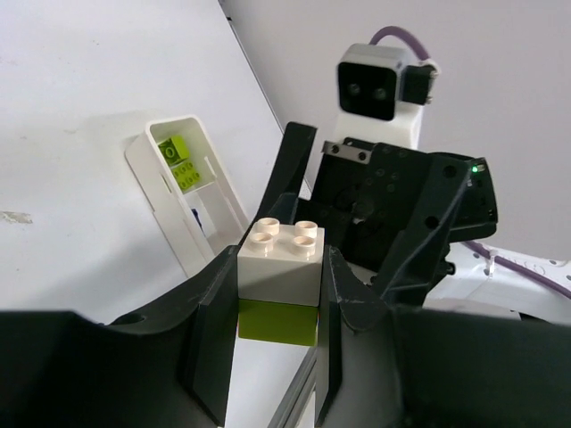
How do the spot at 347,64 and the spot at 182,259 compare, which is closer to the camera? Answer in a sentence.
Looking at the spot at 347,64 and the spot at 182,259, the camera sits closer to the spot at 347,64.
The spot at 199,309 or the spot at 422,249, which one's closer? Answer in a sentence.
Comparing the spot at 422,249 and the spot at 199,309, the smaller distance from the camera belongs to the spot at 199,309.
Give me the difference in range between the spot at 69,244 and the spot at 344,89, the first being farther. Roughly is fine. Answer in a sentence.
The distance from the camera to the spot at 69,244 exceeds that to the spot at 344,89 by 10 centimetres.
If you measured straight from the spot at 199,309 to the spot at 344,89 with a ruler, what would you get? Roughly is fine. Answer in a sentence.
The direct distance between the spot at 199,309 and the spot at 344,89 works out to 20 centimetres.
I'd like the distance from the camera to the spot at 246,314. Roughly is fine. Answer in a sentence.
Measured from the camera, the spot at 246,314 is 14 centimetres away.
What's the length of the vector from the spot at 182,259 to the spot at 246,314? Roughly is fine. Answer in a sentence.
The segment joining the spot at 182,259 and the spot at 246,314 has a length of 32 centimetres.
